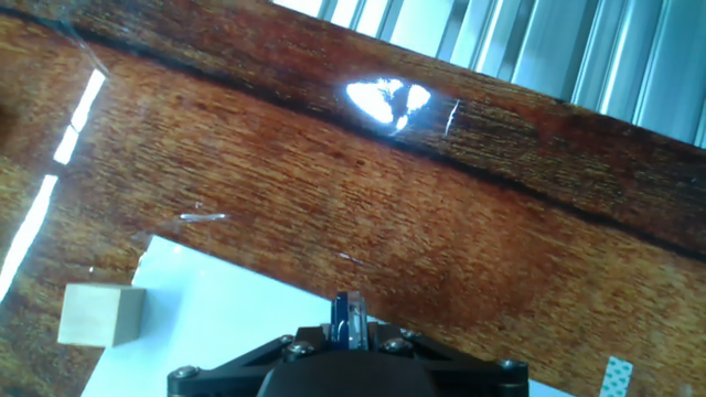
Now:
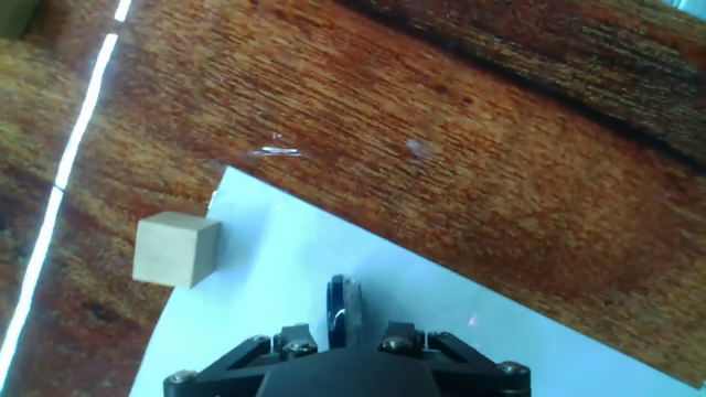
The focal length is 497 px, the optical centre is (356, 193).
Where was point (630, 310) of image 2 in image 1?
[522, 333]
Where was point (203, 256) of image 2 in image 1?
[126, 319]
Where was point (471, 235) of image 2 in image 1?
[376, 277]
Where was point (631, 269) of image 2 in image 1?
[515, 294]
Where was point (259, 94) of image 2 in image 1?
[184, 170]
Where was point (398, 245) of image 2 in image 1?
[312, 293]
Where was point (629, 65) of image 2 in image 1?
[482, 127]
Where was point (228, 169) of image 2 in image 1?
[154, 238]
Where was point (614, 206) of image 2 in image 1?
[491, 240]
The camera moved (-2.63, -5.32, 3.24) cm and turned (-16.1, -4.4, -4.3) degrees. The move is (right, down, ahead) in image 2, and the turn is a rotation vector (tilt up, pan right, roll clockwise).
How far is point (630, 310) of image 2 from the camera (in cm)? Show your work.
Match in image 1: (522, 333)
Lens distortion: small
Without the rotation = (522, 333) rotated by (16.1, 4.4, 4.3) degrees = (552, 205)
Parallax in y = 205 − 310 = -105 px
Pixels from centre = 205 − 193 = 12 px
Depth = (focal length × move down − pixels from centre × move ahead) ÷ parallax = (497 × (-5.32) − 12 × 3.24) ÷ (-105) = (-2644.04 − 38.88) ÷ (-105) = -2682.92 ÷ (-105) = 25.6 cm
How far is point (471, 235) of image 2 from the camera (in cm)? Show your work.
Match in image 1: (376, 277)
Lens distortion: small
Without the rotation = (376, 277) rotated by (16.1, 4.4, 4.3) degrees = (413, 139)
Parallax in y = 139 − 235 = -96 px
Pixels from centre = 139 − 193 = -54 px
Depth = (focal length × move down − pixels from centre × move ahead) ÷ parallax = (497 × (-5.32) − (-54) × 3.24) ÷ (-96) = (-2644.04 − (-174.96)) ÷ (-96) = -2469.08 ÷ (-96) = 25.7 cm
